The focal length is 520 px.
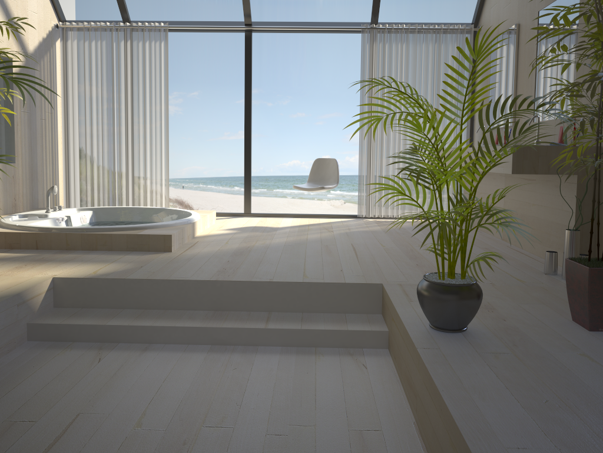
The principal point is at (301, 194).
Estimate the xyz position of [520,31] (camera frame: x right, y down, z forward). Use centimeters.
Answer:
(187, -139, 444)

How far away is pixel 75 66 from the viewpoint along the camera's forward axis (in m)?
5.71

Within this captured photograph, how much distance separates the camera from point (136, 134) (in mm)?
5747

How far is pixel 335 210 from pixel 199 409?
1424 cm

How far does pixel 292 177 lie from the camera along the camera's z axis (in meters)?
16.1

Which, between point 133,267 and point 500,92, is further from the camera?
point 500,92

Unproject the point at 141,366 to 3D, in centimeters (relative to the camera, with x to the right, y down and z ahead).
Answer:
(-73, 77, 236)

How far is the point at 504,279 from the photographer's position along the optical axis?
9.81ft

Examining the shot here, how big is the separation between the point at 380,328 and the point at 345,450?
99 centimetres

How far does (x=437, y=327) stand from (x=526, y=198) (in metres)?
2.24

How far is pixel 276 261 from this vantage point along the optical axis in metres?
3.44

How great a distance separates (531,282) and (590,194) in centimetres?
72

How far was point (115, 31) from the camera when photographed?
566 cm

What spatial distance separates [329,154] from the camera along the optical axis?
16006 mm

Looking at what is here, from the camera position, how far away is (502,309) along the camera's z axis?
94.3 inches

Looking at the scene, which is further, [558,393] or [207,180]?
[207,180]

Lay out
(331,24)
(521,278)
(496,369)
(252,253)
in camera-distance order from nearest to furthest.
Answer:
(496,369) < (521,278) < (252,253) < (331,24)

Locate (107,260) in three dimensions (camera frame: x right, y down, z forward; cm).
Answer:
(-126, 42, 339)

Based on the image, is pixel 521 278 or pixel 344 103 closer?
pixel 521 278

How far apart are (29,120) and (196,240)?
233 centimetres

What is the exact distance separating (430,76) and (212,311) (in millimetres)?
3847

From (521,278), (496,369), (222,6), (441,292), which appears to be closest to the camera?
(496,369)

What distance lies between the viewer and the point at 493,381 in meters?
1.63
